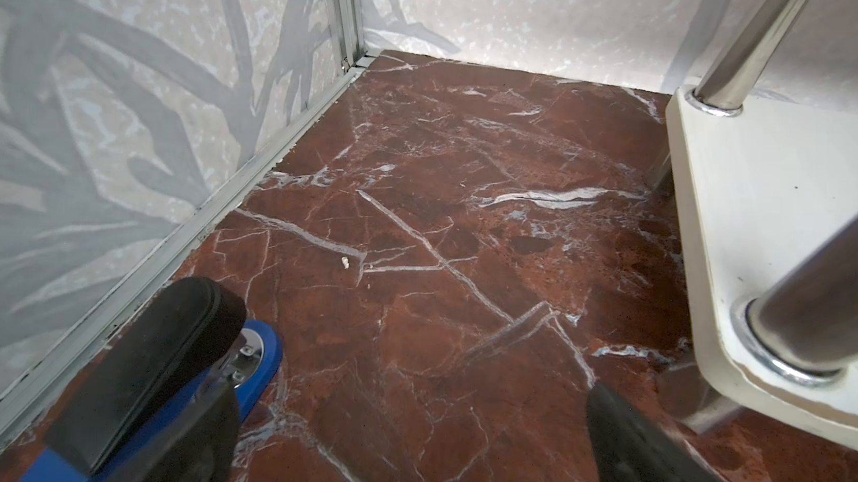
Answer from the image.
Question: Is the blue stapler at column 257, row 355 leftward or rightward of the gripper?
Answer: left

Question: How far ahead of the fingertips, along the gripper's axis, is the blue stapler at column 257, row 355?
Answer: approximately 64 millimeters

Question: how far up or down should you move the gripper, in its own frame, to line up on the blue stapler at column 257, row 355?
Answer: 52 millimeters down

